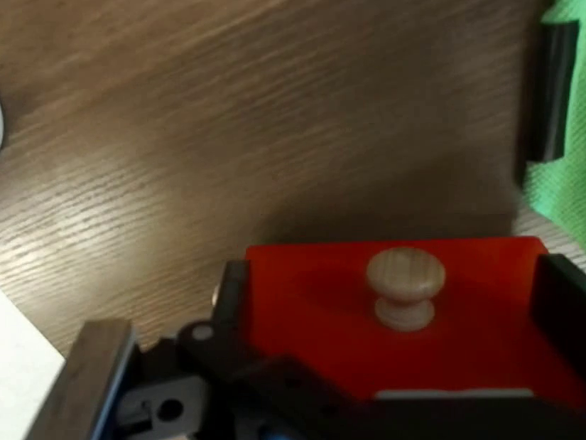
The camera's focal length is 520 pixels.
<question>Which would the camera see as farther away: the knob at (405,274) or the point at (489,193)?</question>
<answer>The point at (489,193)</answer>
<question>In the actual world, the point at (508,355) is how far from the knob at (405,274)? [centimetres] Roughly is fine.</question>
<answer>4 cm</answer>
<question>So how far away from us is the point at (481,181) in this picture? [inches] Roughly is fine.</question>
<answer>8 in</answer>
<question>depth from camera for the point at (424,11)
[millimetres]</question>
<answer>179 mm</answer>
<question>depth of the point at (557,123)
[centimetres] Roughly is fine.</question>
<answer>18 cm</answer>
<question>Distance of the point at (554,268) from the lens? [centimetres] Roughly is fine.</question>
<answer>15 cm</answer>
